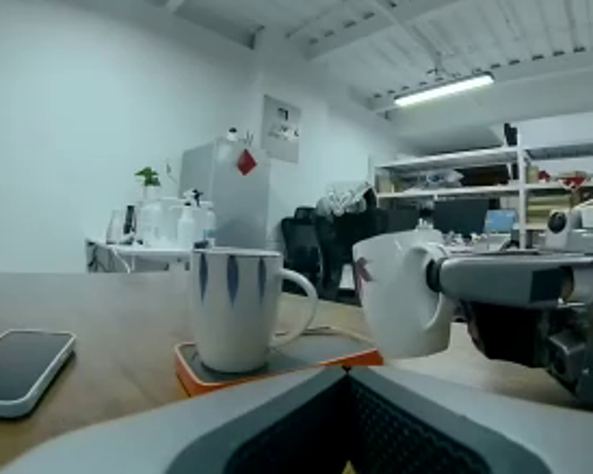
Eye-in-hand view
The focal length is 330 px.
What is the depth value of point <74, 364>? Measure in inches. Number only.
11
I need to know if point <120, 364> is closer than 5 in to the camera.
no
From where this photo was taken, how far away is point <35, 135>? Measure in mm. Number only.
1917
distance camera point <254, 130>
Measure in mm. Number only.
2990
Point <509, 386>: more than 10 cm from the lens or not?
yes
